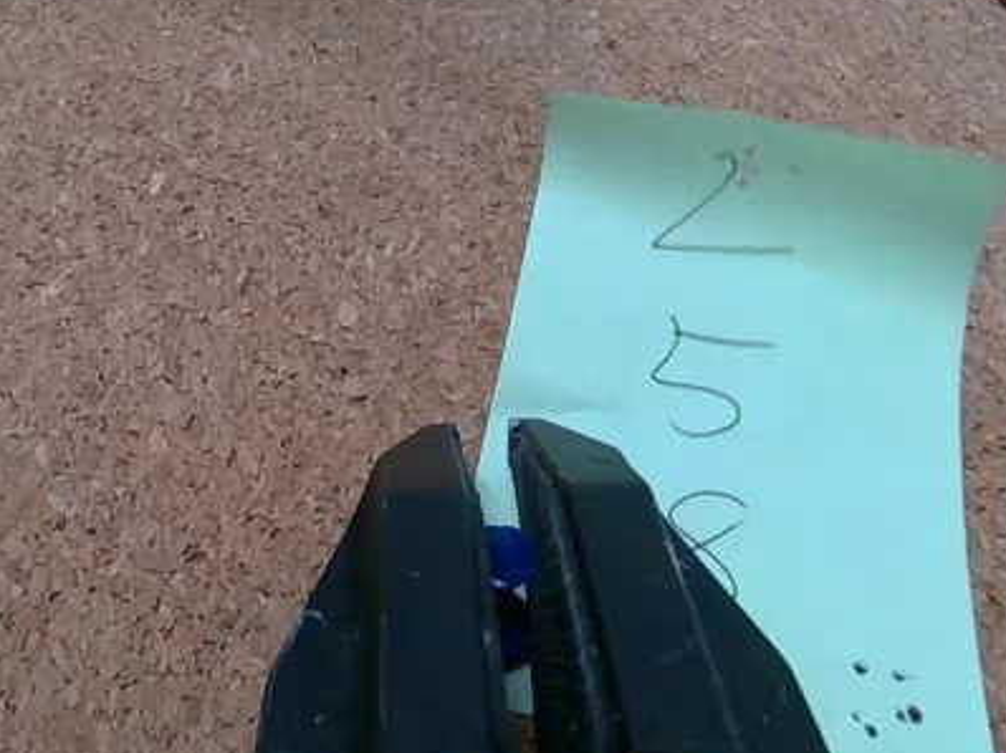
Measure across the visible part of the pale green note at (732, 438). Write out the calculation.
Actual size ≈ 5.3 cm
Opposite edges: (496, 393), (961, 483)
Size in the image = √((961 − 496)² + (483 − 393)²) = 474 px
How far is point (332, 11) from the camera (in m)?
0.17
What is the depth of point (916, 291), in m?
0.13
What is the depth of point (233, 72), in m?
0.15
